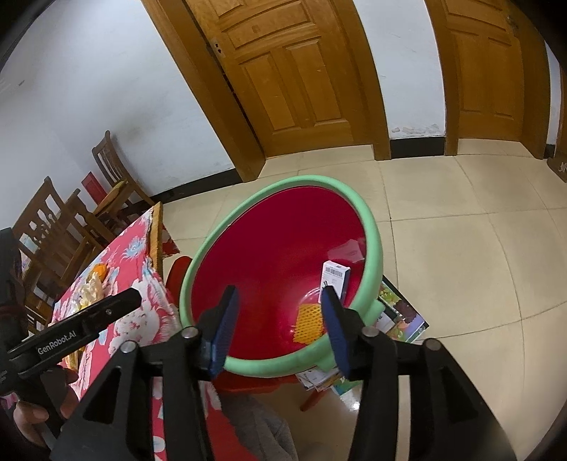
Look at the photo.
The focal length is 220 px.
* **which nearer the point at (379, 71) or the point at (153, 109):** the point at (379, 71)
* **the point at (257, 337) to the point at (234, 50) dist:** 1.501 m
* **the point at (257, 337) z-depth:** 0.341 m
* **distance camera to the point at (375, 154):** 1.112 m
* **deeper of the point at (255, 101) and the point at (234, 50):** the point at (255, 101)
